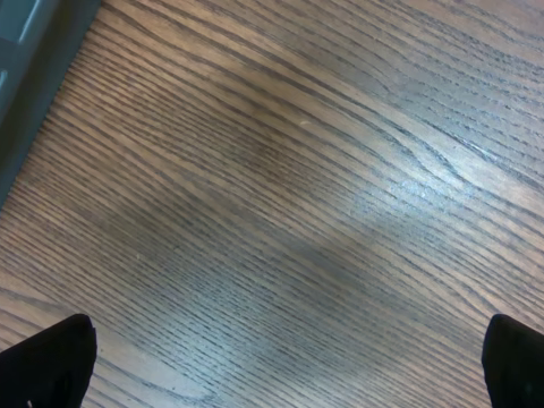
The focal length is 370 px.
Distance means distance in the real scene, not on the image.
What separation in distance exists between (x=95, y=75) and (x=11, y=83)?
4.6 cm

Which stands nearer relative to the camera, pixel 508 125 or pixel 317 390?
pixel 508 125

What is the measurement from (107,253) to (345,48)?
14.9 centimetres

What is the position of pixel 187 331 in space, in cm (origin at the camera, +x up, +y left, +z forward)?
(-6.3, 4.2, 18.4)

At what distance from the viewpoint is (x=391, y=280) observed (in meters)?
0.168

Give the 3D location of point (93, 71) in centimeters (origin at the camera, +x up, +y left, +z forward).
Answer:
(6.2, 8.4, 17.6)

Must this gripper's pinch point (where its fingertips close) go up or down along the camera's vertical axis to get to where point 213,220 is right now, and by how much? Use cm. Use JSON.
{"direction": "up", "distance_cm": 2.6}

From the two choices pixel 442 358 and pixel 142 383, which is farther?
pixel 142 383

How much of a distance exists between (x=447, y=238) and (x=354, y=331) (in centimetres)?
6.1

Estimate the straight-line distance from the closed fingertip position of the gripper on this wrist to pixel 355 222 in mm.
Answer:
84

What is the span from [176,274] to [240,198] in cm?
5.0

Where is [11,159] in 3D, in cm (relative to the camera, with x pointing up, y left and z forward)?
(2.1, 12.2, 17.6)

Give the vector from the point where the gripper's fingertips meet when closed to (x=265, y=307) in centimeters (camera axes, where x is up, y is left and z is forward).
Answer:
(-1.6, 0.5, 8.2)

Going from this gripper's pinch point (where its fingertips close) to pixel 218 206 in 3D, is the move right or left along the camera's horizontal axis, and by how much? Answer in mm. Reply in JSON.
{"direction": "left", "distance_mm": 28}

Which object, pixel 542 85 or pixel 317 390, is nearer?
pixel 542 85

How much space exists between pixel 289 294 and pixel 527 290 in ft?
0.353

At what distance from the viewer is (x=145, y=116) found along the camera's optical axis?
17.5 centimetres

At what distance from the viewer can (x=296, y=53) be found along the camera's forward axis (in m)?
0.163

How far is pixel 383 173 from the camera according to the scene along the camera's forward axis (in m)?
0.163

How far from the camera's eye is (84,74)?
0.578 ft

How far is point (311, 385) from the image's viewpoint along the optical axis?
0.178 m

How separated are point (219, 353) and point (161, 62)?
0.142 meters

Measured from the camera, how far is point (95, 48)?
0.174 meters

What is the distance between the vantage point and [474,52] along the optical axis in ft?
0.502

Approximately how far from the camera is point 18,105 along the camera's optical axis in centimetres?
15.2
